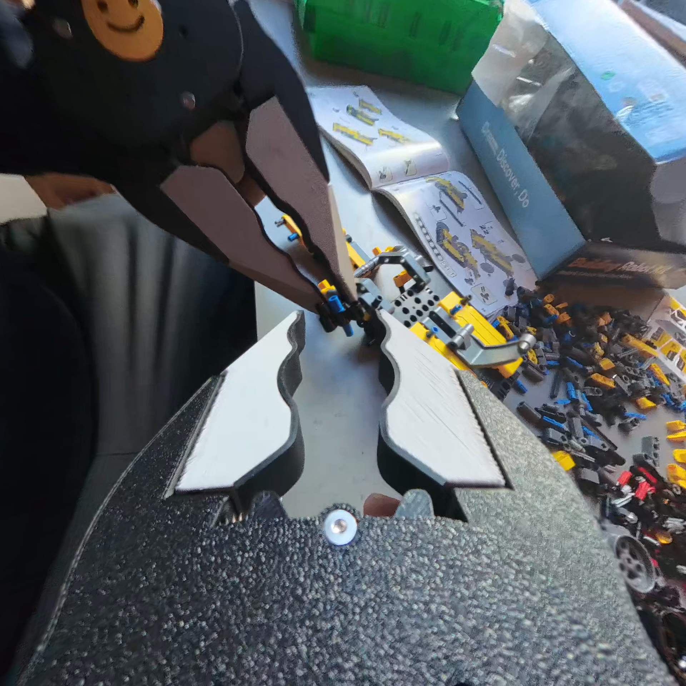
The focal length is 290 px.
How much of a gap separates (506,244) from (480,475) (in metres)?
0.334

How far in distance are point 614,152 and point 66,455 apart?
46.5 centimetres

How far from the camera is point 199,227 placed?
0.427ft

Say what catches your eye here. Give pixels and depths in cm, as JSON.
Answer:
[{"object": "desk", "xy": [334, 408], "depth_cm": 19.4}, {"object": "blue box", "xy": [556, 148], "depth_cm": 28.8}, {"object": "open instruction booklet", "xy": [445, 208], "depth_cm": 31.0}]

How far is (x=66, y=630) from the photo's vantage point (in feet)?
0.141

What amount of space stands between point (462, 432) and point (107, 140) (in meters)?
0.165

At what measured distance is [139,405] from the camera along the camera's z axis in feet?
0.752

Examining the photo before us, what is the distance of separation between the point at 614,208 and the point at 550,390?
0.173m

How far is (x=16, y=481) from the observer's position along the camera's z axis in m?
0.157

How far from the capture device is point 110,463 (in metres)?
0.203

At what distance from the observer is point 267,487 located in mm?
67

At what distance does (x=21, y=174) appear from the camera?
189mm

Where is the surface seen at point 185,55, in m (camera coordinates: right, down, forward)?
(-0.060, -0.111, 0.111)

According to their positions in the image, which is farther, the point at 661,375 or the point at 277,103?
the point at 661,375

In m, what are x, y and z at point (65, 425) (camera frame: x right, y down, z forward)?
(-0.183, 0.055, 0.190)

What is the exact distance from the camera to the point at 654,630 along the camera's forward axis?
0.168 m

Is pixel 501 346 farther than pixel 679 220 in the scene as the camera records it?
No

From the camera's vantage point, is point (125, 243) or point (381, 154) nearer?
point (125, 243)
